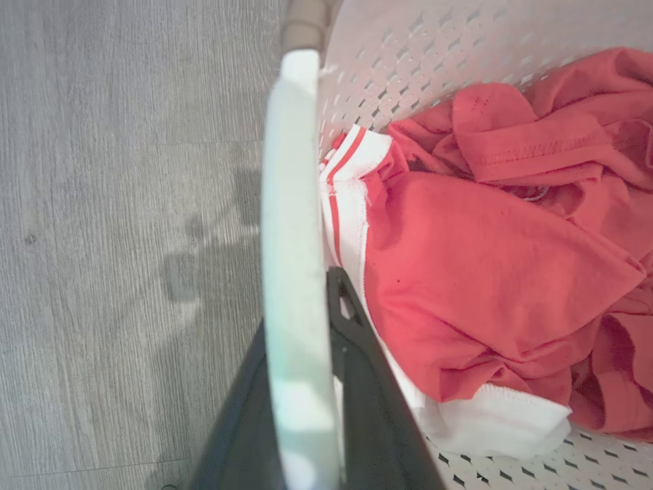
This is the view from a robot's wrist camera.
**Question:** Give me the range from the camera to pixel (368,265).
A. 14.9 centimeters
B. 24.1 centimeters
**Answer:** A

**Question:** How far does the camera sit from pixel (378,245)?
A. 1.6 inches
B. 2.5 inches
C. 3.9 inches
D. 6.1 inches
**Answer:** D

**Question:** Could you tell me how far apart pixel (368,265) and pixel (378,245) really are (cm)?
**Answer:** 1.1 centimeters.

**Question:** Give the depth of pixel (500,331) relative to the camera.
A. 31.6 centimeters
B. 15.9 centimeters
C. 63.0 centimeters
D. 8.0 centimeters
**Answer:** B

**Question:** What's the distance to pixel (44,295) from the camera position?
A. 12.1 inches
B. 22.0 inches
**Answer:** A

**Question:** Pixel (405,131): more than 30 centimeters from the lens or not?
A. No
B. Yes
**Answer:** A

